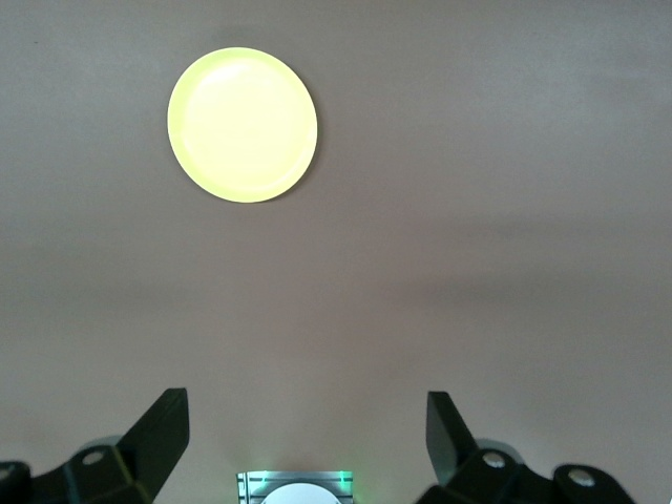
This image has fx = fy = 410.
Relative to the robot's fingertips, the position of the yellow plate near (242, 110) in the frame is higher.
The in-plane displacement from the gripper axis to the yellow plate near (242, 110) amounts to 10.7 centimeters left and 19.8 centimeters up.
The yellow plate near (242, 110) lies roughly 43.4 centimeters from the fingertips.
